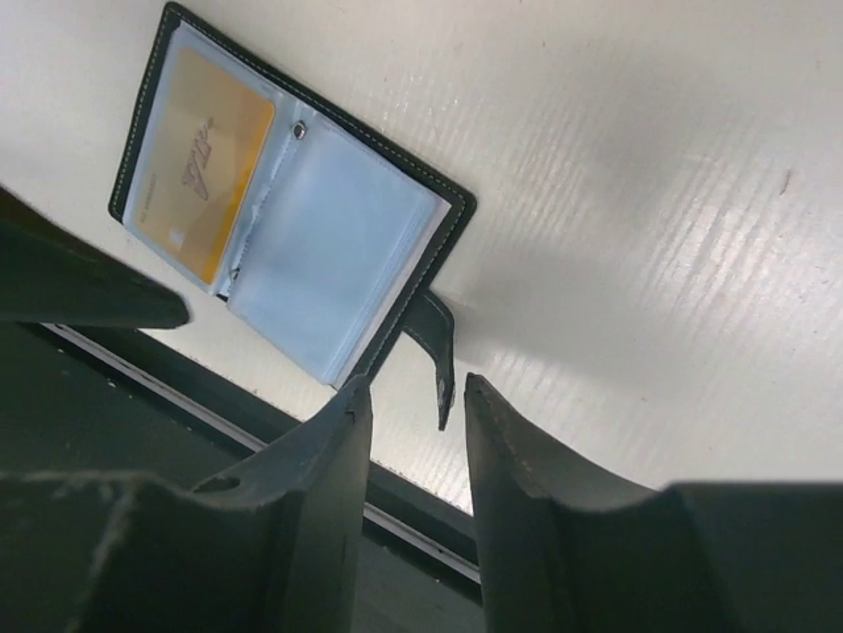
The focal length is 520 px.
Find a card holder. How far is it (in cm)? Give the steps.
Pixel: (277, 201)
Opposite edges: (239, 316), (364, 124)
Size in pixels = sqrt((364 - 239)**2 + (316 - 124)**2) = 229 px
True size ~ 9.8 cm
Depth = focal length * true size / size in pixels = 520 * 9.8 / 229 = 22.3 cm
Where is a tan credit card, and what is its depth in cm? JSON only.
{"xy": [215, 121], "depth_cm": 20.8}
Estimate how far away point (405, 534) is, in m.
0.243
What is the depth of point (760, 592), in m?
0.029
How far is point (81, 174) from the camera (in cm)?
25.3
